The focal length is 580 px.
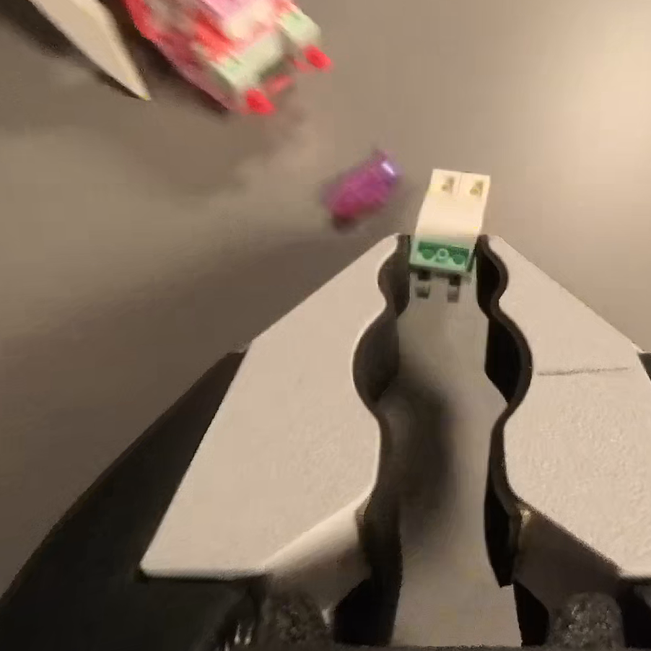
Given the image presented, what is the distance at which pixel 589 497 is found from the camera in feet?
0.222

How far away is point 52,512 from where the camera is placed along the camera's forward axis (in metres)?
0.172

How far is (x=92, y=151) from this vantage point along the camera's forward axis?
0.685ft

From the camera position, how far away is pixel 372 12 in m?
0.210

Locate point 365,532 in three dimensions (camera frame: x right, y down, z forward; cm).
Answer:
(0.6, 2.5, 7.3)

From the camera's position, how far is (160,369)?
0.180 m

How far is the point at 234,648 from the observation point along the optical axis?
6.6cm

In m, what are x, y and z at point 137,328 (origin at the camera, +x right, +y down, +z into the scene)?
(-0.051, 0.000, 0.185)

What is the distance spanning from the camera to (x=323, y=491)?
0.075 metres

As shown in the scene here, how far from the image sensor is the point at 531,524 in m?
0.067

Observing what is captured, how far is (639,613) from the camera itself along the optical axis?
0.058m
